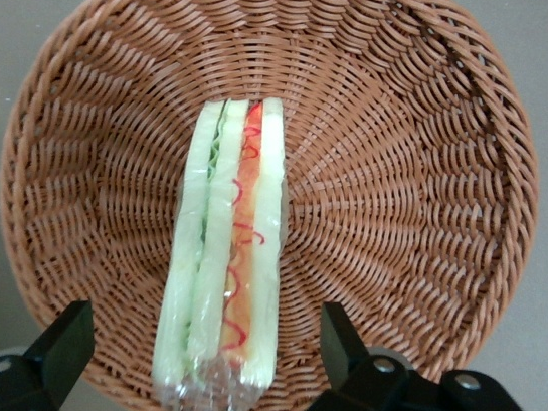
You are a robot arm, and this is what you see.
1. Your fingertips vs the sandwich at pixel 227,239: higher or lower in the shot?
lower
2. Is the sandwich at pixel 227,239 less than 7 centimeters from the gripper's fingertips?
yes
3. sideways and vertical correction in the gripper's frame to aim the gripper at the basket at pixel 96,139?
8 centimeters left; 7 centimeters up
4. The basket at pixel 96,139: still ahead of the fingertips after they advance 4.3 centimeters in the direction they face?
yes
